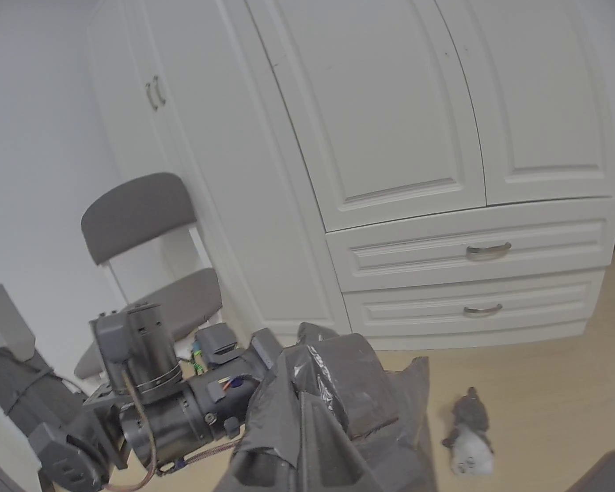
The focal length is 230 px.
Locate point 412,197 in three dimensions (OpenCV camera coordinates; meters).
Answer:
(0.242, -0.116, 0.508)

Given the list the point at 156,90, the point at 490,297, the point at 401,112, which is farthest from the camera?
the point at 156,90

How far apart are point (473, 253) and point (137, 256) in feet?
4.441

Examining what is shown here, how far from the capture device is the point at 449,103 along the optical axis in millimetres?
406

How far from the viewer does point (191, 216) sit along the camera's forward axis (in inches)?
27.66

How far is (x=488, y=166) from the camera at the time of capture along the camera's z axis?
16.62 inches

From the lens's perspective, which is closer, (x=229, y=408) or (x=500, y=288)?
(x=229, y=408)

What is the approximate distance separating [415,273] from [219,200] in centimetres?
60.8

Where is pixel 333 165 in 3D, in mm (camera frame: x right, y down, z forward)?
(64, -193, 546)

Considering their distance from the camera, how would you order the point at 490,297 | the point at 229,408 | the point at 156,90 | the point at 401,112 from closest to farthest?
the point at 229,408
the point at 401,112
the point at 490,297
the point at 156,90

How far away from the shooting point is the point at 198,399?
5.57 inches

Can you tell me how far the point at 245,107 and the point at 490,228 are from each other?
2.179 ft

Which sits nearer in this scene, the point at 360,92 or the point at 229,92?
the point at 360,92

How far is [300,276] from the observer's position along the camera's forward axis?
704 mm

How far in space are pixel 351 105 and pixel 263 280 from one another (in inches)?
22.54

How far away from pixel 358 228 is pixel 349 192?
9.1 centimetres

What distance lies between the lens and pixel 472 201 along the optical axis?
0.461 metres

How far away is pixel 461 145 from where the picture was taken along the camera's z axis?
16.91 inches

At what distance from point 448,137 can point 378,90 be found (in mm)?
177

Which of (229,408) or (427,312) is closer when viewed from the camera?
(229,408)

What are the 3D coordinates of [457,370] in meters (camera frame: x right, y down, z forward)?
(0.450, 0.348, 0.542)

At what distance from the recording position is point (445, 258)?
0.520 metres

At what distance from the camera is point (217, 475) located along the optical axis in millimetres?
403
